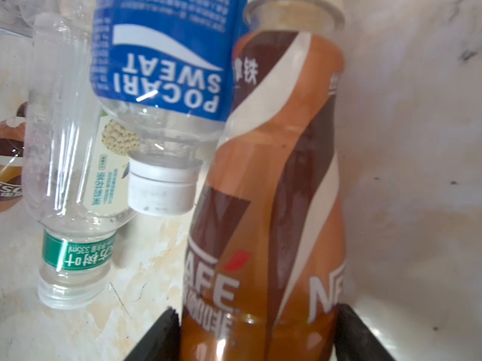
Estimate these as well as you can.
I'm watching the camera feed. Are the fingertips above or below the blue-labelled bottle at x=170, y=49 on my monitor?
In the 2D image, the fingertips are below the blue-labelled bottle at x=170, y=49.
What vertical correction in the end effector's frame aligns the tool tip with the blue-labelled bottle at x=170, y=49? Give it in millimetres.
You'd move 85 mm up.
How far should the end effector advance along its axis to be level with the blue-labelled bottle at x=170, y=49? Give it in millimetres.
I'd say 29 mm.
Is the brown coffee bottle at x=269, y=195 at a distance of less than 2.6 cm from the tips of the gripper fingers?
no
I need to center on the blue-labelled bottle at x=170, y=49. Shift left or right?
Left!
